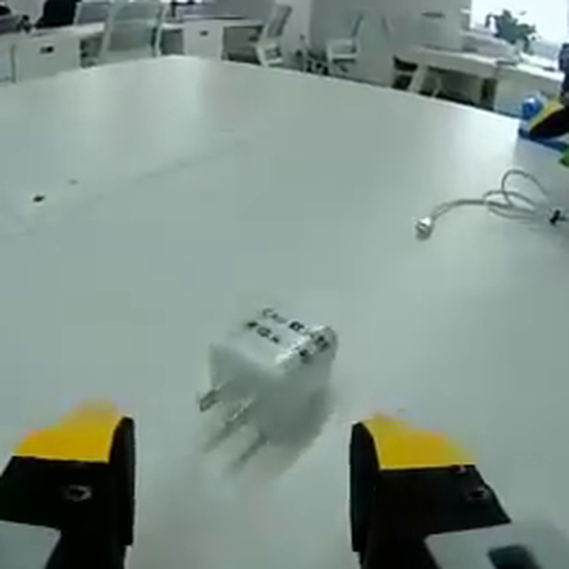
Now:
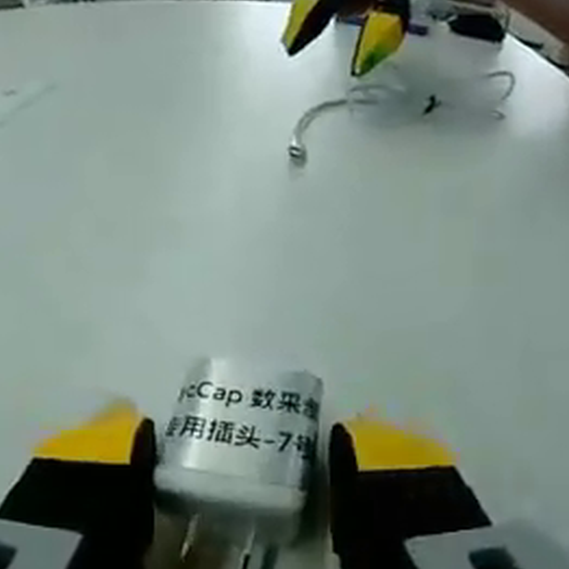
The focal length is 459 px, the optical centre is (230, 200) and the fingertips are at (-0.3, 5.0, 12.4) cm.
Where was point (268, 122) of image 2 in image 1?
[419, 205]
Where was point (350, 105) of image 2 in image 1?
[487, 205]
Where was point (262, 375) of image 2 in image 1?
[303, 319]
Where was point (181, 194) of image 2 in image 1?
[333, 238]
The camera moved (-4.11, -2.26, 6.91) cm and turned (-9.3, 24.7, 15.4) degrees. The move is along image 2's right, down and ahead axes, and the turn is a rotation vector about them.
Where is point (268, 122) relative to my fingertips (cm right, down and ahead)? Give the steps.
In image 1: (419, 205)
Lens distortion: too large to triangulate
Depth: about 31.1 cm
Right of the camera = (x - centre x) * depth / focal length = (268 - 230) * 31.1 / 459 = 2.6 cm
Down from the camera = (y - centre y) * depth / focal length = (122 - 200) * 31.1 / 459 = -5.3 cm
Offset = (right, down, depth) - fingertips = (2.6, -5.3, 31.1) - (-0.3, 5.0, 12.4) = (2.9, -10.3, 18.7) cm
Between the fingers? no
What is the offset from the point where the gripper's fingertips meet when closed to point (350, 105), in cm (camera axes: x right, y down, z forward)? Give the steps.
In image 1: (487, 205)
Lens distortion: too large to triangulate
Depth: about 33.9 cm
Right of the camera: about 9.2 cm
Down from the camera: about -7.3 cm
Offset = (right, down, depth) - fingertips = (9.2, -7.3, 33.9) - (-0.3, 5.0, 12.4) = (9.5, -12.3, 21.5) cm
Between the fingers? no
